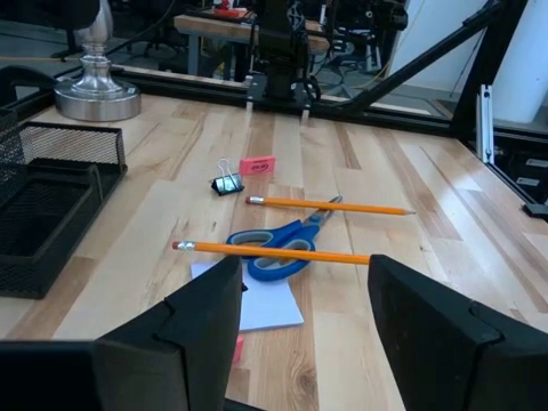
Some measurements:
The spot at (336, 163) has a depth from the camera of 55.1 centimetres.
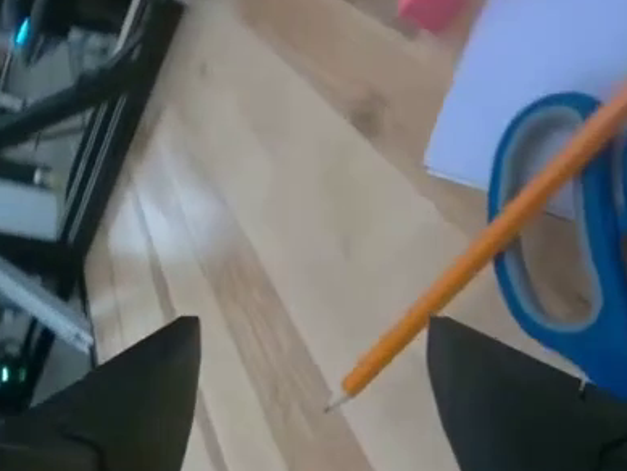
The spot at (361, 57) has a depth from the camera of 24.8 centimetres.
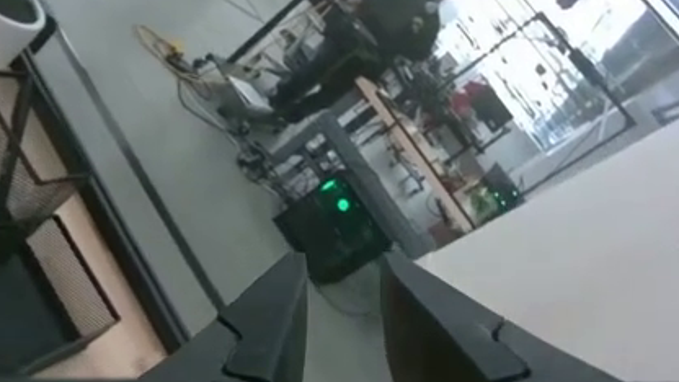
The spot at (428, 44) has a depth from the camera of 327.2 centimetres.
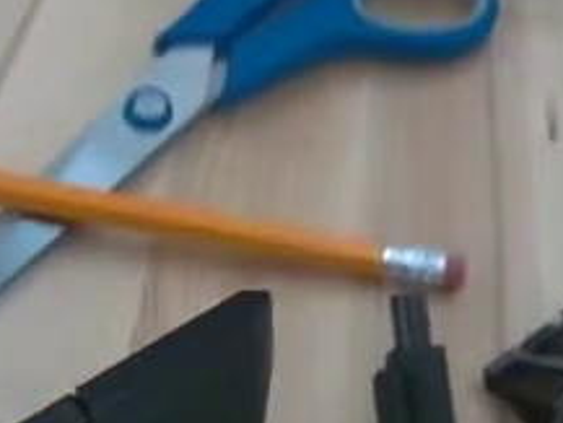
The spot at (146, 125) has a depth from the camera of 19.6 centimetres.
